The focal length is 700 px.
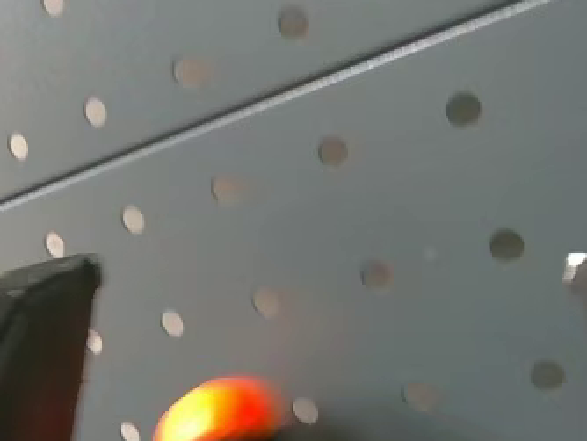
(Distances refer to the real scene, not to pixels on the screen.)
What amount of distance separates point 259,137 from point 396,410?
0.204ft

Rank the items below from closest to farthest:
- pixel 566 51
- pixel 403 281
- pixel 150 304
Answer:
pixel 566 51 < pixel 403 281 < pixel 150 304

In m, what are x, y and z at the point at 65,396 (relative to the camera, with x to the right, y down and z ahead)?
(-0.028, 0.021, 0.084)

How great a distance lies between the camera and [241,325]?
0.498ft

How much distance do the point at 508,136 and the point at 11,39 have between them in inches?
4.41

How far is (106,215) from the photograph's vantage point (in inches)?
6.24

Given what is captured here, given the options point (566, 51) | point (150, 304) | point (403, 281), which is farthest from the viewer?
point (150, 304)

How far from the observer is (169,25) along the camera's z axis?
14.2cm

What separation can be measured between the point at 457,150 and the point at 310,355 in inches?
2.10

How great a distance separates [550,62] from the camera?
116 millimetres

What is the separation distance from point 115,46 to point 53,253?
0.175ft

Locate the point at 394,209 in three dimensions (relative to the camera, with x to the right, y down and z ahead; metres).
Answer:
(0.019, -0.002, 0.133)

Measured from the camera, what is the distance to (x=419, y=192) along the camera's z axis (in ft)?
0.427

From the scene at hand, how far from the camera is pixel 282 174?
0.459 ft

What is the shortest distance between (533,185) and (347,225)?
0.036m

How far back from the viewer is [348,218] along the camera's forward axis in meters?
0.137

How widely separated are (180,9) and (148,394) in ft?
0.291

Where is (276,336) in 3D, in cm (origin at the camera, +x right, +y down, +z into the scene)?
(-0.4, 2.5, 14.9)

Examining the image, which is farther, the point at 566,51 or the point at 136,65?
the point at 136,65

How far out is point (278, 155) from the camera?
0.139 m

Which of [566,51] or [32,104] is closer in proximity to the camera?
[566,51]

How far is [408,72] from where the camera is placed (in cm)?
12.6

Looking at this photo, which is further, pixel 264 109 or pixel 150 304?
pixel 150 304
